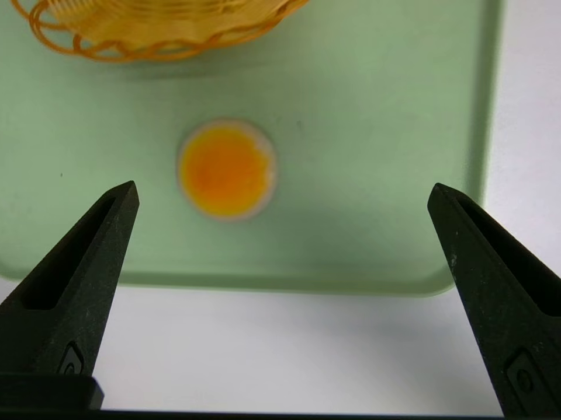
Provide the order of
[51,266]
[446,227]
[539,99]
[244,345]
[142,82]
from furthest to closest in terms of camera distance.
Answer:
1. [244,345]
2. [142,82]
3. [539,99]
4. [446,227]
5. [51,266]

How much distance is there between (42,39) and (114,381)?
0.29m

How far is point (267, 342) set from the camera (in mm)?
299

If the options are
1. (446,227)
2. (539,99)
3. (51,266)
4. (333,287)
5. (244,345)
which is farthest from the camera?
(244,345)

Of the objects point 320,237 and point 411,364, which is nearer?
point 320,237

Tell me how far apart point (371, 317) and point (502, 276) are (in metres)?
0.21

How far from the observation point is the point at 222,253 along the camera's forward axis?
0.917 feet

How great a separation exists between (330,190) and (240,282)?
3.78 inches

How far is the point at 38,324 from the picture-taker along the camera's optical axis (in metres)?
0.07

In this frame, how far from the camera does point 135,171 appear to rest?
0.27 meters

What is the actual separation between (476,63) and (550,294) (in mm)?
186

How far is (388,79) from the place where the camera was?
235 millimetres

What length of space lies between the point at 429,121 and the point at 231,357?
230 mm

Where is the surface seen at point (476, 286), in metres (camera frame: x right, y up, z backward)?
(0.047, -0.018, -0.095)

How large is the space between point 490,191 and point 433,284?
0.07 metres

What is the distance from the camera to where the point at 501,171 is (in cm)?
24.4

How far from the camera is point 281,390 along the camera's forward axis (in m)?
0.31

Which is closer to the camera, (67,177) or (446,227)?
(446,227)

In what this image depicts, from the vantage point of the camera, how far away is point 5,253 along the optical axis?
1.004ft

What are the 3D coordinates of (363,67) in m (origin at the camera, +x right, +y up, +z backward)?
(0.050, 0.086, -0.234)

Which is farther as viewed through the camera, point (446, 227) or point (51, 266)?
point (446, 227)

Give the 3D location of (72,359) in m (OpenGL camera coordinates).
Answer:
(-0.041, -0.030, -0.071)

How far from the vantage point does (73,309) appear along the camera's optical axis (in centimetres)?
7.2
